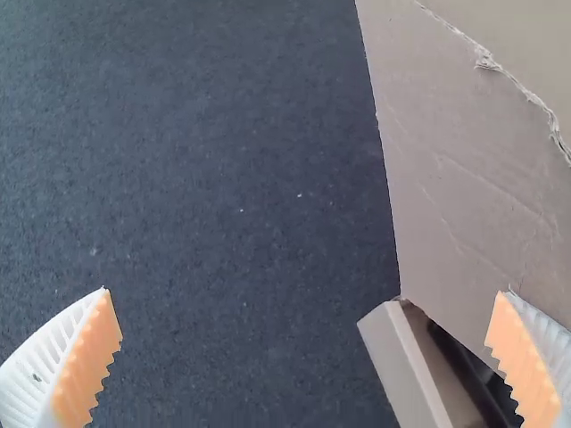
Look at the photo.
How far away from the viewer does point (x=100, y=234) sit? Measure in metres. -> 0.277
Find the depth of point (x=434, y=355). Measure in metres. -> 0.178
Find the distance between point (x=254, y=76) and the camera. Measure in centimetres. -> 31.6
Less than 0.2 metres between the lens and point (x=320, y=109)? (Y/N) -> N
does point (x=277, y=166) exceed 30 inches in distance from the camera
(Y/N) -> N
